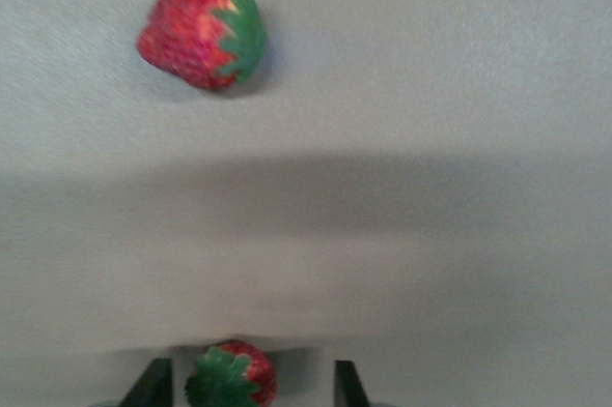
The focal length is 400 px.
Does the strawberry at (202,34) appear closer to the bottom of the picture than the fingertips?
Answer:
No.
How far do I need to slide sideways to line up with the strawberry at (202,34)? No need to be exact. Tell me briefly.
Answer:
Just about 11 millimetres left.
